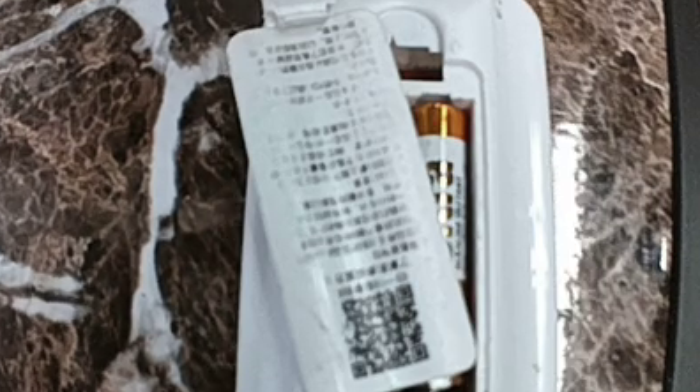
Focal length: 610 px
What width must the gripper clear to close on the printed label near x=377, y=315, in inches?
0.9 inches

